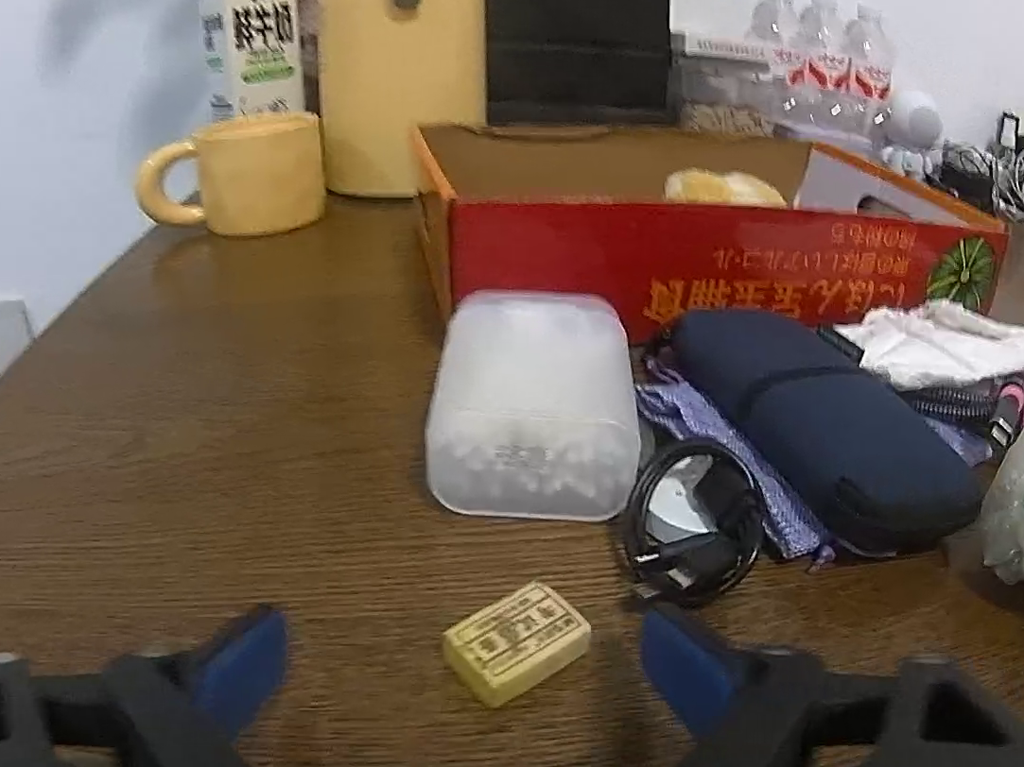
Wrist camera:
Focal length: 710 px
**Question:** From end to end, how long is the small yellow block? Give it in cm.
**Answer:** roughly 3 centimeters

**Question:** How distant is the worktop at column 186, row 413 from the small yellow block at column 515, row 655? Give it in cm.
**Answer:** roughly 18 centimeters

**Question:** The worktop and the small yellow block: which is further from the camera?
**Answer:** the worktop

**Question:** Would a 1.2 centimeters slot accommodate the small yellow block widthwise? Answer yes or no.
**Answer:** no

